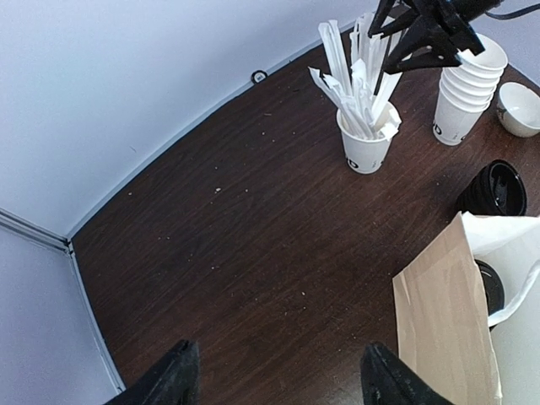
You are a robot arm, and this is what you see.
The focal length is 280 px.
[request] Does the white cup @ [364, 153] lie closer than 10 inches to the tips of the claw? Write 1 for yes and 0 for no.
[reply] 0
